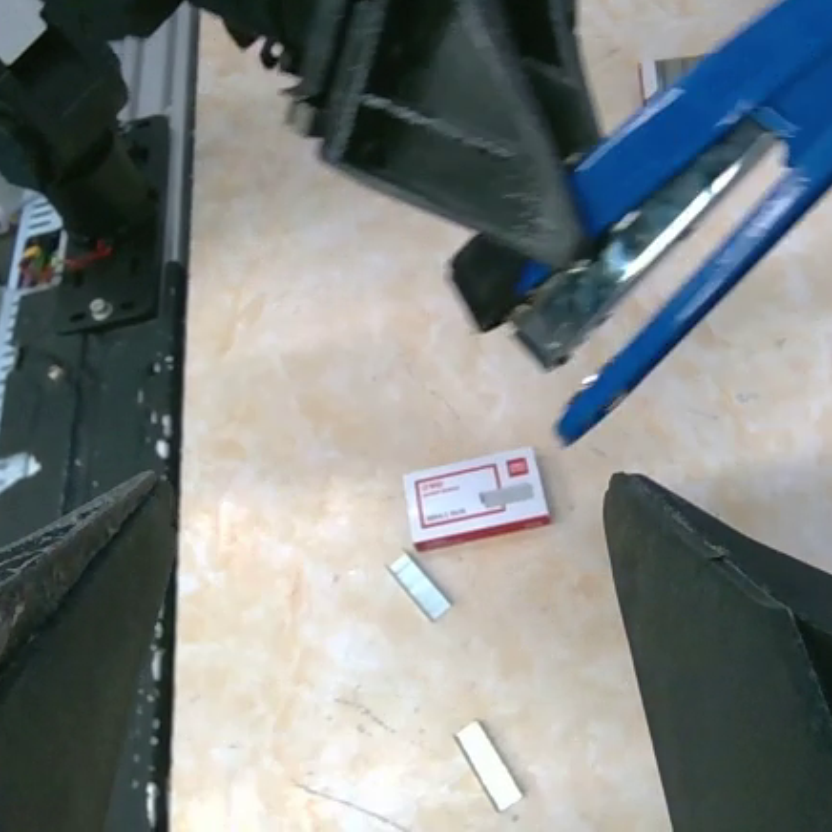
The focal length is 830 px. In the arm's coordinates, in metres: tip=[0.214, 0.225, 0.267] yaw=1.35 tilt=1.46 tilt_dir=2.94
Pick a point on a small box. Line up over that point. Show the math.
Small box: at (478, 499)
Where the gripper would land: (505, 746)
Gap right in the picture ~ -0.006 m
Gap up in the picture ~ 0.113 m
Picture right, in the arm's axes = (cos(yaw), sin(yaw)) = (cos(1.35), sin(1.35)) = (0.219, 0.976)
Picture up, in the arm's axes = (-sin(yaw), cos(yaw)) = (-0.976, 0.219)
Move = gap right * picture right + gap up * picture up = -0.006 * (0.219, 0.976) + 0.113 * (-0.976, 0.219) = (-0.112, 0.019) m
Target = tip + move = (0.214, 0.225) + (-0.112, 0.019) = (0.102, 0.244) m
Length of the move = sqrt((-0.112)**2 + 0.019**2) = 0.114 m
Lined up to begin with (within 0.02 m)? 0.114 >= 0.02, so no
